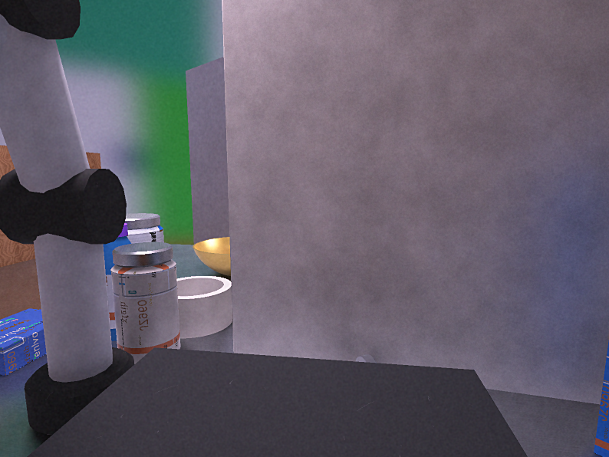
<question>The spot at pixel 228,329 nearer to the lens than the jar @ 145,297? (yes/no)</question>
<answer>No.</answer>
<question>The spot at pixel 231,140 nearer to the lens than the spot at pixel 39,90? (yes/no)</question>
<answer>No.</answer>
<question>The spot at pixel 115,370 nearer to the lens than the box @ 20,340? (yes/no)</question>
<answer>Yes.</answer>
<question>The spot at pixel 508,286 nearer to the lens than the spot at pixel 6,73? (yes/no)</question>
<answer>No.</answer>
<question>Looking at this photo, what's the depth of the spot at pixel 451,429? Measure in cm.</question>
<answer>18.8 centimeters.</answer>
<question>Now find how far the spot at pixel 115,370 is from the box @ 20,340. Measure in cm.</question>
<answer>14.7 centimeters.</answer>
